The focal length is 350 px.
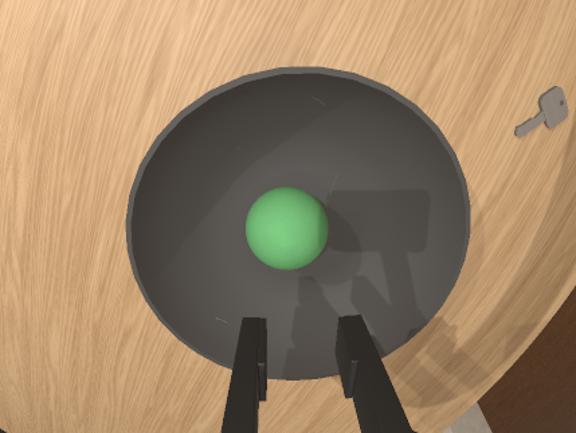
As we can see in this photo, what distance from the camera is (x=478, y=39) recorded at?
0.543ft

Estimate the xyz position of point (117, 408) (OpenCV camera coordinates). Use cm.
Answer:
(-16.7, 18.9, 27.9)

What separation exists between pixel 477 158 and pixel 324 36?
119 mm

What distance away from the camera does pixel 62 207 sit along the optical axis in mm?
197

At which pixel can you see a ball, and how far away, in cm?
[286, 227], 15.8 cm

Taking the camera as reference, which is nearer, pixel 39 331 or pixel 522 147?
pixel 522 147

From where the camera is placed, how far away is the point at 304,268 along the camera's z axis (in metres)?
0.214

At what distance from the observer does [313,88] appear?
0.488ft

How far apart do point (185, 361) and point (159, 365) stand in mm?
25

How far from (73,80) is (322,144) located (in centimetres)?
15.2

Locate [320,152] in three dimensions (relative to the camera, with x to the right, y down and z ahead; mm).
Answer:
(18, -35, 186)

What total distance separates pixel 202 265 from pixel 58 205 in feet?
0.353

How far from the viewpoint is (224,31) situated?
163 millimetres

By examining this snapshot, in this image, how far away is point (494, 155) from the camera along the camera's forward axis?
7.62 inches

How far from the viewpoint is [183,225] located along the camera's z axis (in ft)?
0.618

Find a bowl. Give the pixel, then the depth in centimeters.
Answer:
(360, 186), 19.4 centimeters

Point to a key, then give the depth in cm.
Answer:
[547,113], 17.9 cm

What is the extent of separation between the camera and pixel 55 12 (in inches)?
5.86
